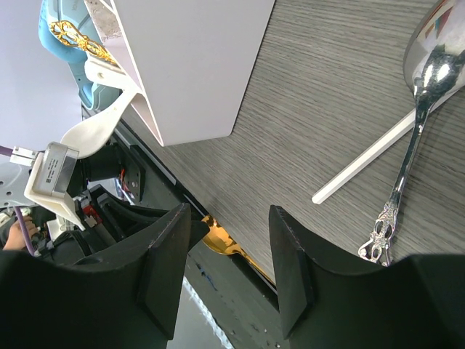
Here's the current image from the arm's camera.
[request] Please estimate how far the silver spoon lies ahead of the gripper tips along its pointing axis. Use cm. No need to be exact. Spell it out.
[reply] Five centimetres.
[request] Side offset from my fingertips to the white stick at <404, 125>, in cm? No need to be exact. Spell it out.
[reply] Nine centimetres to the right.
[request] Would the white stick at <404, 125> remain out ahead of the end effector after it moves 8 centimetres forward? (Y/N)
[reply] N.
